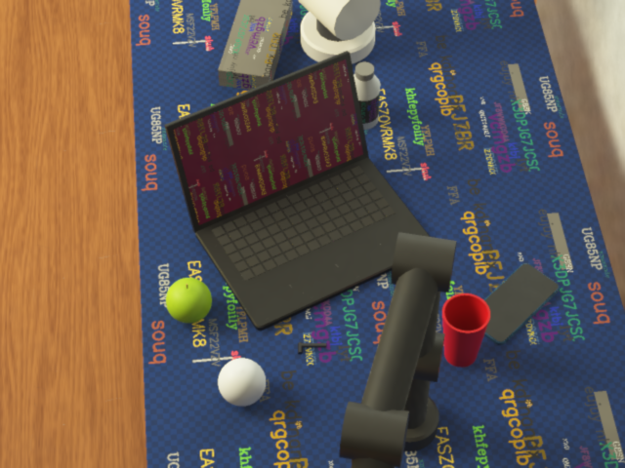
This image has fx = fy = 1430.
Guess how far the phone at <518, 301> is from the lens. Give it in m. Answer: around 2.11 m
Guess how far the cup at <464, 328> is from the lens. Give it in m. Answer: around 2.06 m
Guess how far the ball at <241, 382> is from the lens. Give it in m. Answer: around 1.97 m
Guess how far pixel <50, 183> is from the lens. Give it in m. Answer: around 3.24 m
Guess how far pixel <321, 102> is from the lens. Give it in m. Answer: around 2.20 m
